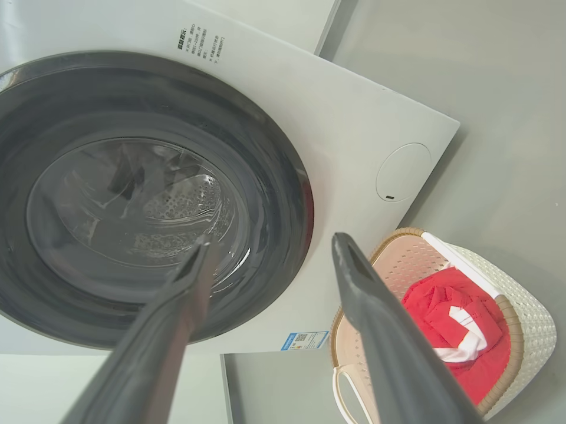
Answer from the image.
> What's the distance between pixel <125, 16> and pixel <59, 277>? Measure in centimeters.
37.5 cm
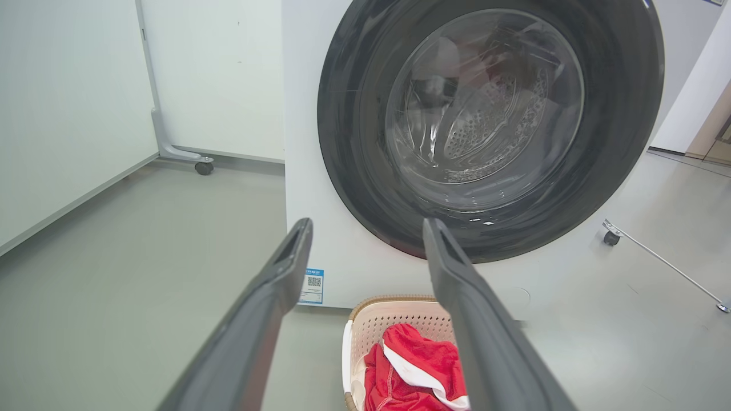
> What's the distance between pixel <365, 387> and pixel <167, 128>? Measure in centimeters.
124.1 cm
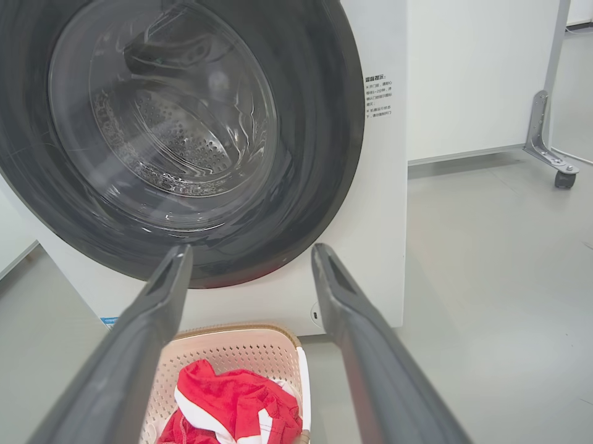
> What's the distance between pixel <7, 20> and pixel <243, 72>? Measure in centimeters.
26.7 cm
